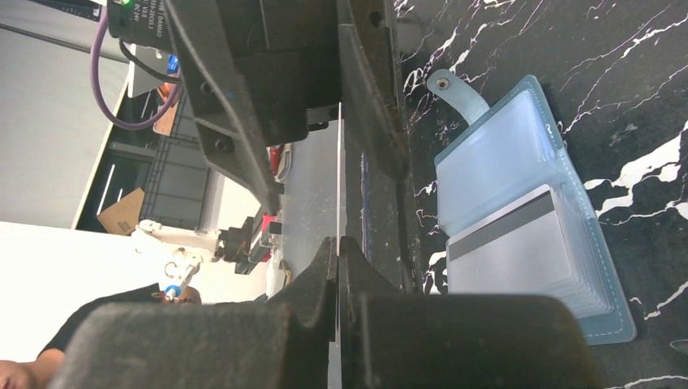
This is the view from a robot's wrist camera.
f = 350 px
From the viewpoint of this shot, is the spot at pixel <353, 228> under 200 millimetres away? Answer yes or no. No.
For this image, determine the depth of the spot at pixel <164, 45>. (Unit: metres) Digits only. 0.230
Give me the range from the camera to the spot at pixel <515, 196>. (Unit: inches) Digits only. 8.2
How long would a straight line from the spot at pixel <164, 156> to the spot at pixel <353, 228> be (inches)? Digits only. 88.3
